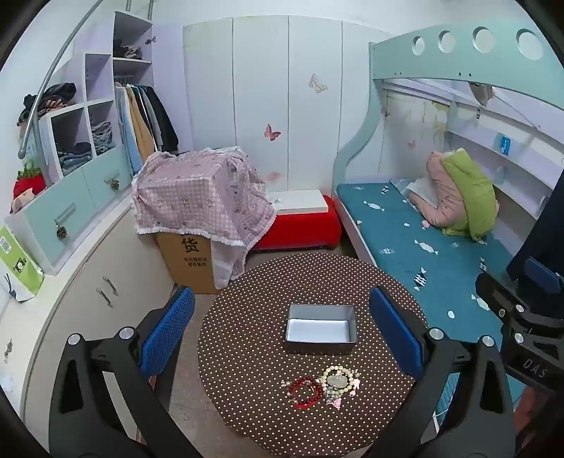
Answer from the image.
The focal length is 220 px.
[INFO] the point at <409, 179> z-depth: 167.1cm
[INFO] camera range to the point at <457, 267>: 88.1cm
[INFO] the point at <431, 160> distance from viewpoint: 122.0cm
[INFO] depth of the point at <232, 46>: 106.3cm
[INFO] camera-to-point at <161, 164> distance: 115.0cm
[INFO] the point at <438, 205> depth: 116.6cm
